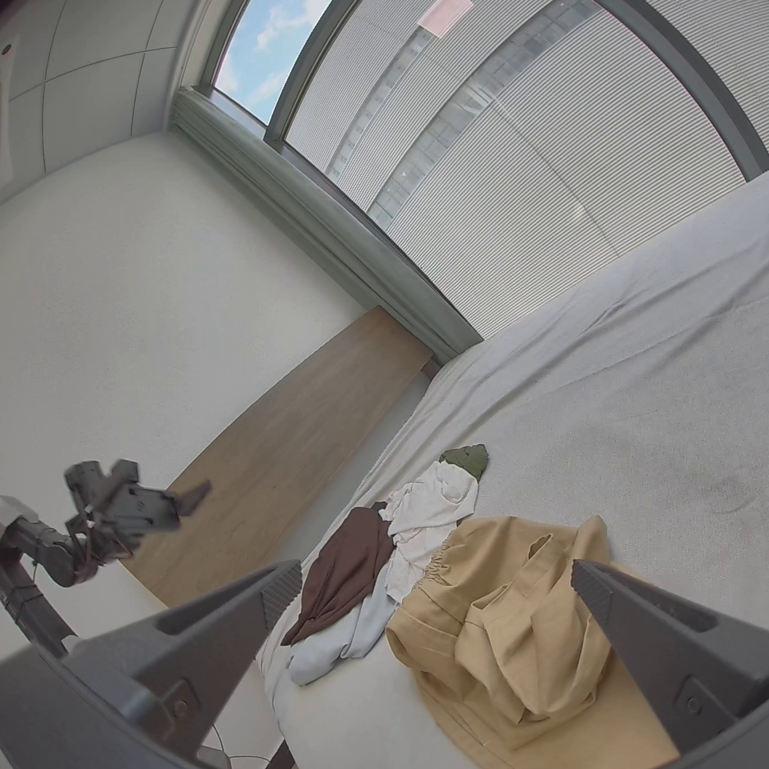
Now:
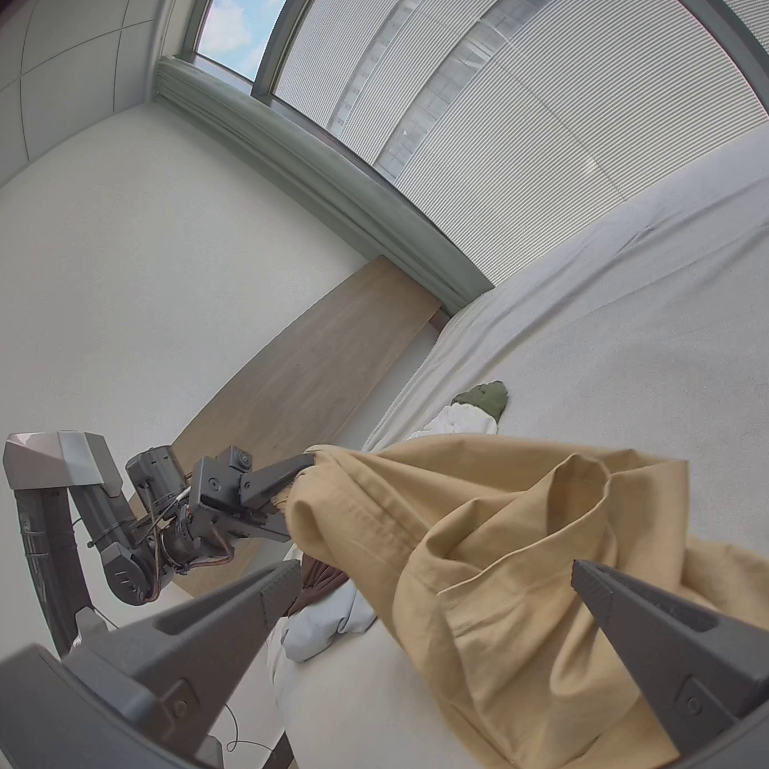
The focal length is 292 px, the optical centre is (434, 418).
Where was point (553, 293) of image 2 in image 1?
[533, 360]
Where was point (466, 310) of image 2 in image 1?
[455, 363]
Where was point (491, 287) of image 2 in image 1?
[479, 340]
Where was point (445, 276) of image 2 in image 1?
[437, 329]
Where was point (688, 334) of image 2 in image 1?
[632, 419]
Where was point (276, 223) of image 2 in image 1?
[281, 269]
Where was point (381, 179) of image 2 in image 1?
[381, 234]
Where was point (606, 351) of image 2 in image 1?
[568, 427]
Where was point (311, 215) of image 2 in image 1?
[314, 263]
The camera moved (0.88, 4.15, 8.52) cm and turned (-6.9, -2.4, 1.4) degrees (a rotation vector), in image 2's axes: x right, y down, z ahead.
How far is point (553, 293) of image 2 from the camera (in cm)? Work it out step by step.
Match in image 1: (533, 360)
Lens distortion: too large to triangulate
Depth by eye ≈ 60.1 cm
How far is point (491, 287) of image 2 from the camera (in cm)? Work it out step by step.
Match in image 1: (479, 340)
Lens distortion: too large to triangulate
Depth by eye ≈ 121.0 cm
